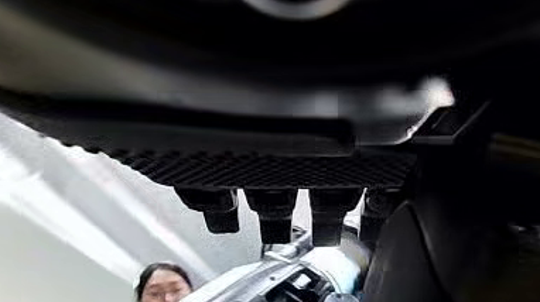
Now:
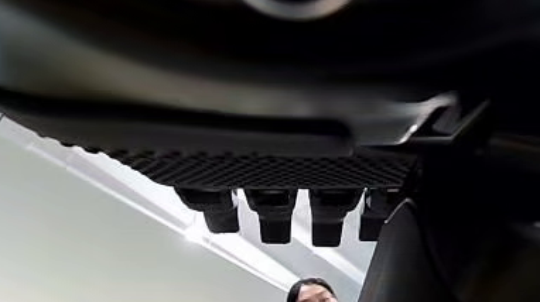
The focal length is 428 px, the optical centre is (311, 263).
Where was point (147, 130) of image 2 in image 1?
on the gripper
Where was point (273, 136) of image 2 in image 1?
on the gripper
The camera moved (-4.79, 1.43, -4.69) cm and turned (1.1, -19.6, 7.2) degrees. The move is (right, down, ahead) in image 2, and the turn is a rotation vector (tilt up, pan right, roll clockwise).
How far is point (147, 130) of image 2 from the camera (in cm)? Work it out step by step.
In image 1: it moves with the camera, so can't triangulate
Estimated depth ≈ 6.0 cm
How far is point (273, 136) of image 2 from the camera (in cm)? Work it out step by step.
In image 1: it moves with the camera, so can't triangulate
Estimated depth ≈ 6.1 cm
